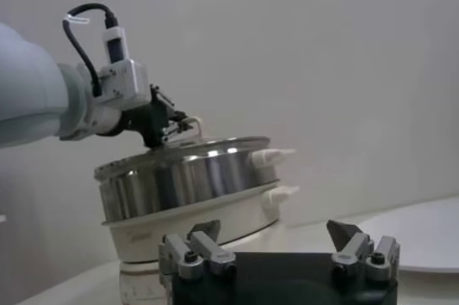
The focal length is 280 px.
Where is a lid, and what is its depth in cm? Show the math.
Location: (194, 146)
Endpoints: (96, 168), (260, 136)
Size in pixels = sqrt((260 - 96)**2 + (168 - 136)**2) = 167 px
Physical size ~ 24.5 cm
Depth = focal length * physical size / size in pixels = 280 * 24.5 / 167 = 41.1 cm
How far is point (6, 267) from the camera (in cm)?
101.8
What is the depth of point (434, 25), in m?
0.697
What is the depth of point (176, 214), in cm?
36.3
